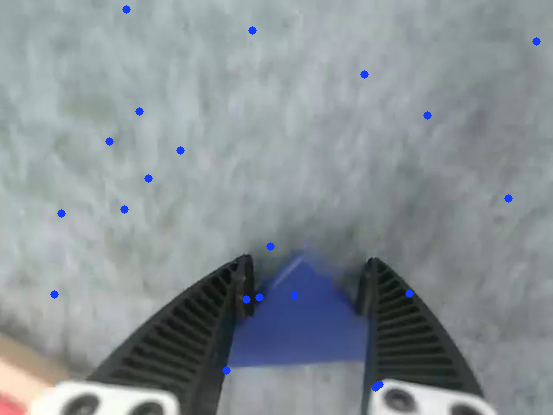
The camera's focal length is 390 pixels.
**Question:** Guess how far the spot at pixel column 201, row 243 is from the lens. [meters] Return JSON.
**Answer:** {"estimate_m": 0.122}

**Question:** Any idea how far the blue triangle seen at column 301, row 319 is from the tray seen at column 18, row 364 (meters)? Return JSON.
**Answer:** {"estimate_m": 0.083}

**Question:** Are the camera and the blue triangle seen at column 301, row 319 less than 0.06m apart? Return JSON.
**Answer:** {"estimate": false}

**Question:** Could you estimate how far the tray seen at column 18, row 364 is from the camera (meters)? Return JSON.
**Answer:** {"estimate_m": 0.111}

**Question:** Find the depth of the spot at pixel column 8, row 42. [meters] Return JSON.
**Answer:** {"estimate_m": 0.109}

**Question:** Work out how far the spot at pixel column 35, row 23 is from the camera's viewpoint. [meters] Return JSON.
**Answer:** {"estimate_m": 0.110}

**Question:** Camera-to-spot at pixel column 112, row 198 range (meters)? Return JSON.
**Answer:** {"estimate_m": 0.117}

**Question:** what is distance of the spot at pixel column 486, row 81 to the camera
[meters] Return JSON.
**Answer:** {"estimate_m": 0.127}

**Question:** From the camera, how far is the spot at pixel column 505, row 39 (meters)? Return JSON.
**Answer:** {"estimate_m": 0.126}

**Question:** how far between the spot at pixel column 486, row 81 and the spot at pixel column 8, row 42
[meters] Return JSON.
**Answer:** {"estimate_m": 0.145}

